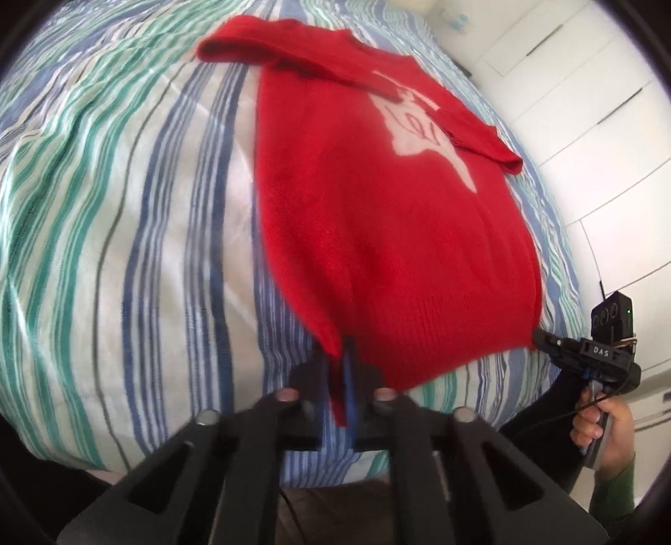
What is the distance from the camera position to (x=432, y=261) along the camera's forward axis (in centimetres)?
16.6

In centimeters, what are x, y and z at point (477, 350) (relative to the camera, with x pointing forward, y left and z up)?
(16.3, -10.7, -5.3)

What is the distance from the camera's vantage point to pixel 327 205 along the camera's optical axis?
0.142m

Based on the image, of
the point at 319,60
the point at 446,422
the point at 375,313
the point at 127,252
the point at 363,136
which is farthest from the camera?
the point at 319,60

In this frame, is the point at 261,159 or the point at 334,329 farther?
the point at 261,159

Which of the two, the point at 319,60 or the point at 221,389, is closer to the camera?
the point at 221,389

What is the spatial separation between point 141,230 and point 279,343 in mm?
85

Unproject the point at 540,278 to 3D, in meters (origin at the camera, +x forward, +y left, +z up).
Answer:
(0.261, -0.276, 0.000)

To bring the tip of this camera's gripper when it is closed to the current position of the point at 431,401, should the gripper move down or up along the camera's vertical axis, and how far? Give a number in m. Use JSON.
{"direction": "down", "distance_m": 0.039}

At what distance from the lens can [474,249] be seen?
0.636ft

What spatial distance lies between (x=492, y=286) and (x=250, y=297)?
0.192 metres

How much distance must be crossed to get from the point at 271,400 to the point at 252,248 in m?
0.073

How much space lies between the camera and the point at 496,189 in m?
0.288

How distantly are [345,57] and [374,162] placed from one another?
8.72 inches

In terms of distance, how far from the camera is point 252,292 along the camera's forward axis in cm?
11.2

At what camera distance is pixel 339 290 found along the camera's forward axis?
127 millimetres

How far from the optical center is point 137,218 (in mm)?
97

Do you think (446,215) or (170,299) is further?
(446,215)

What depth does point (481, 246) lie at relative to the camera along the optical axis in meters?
0.200

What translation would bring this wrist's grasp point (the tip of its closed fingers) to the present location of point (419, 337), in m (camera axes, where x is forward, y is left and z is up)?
(0.010, -0.051, 0.001)

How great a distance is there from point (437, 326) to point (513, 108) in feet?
6.152

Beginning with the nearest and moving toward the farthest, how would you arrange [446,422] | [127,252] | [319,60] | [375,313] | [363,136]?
[446,422] → [127,252] → [375,313] → [363,136] → [319,60]

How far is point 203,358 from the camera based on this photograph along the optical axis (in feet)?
0.304

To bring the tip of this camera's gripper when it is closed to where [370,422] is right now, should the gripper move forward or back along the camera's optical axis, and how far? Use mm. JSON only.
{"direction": "back", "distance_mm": 62}

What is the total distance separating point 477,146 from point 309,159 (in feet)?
1.032

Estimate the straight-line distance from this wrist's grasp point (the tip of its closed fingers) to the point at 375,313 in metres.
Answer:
0.029

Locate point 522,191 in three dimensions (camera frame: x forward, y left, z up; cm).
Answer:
(38.3, -37.2, 16.9)
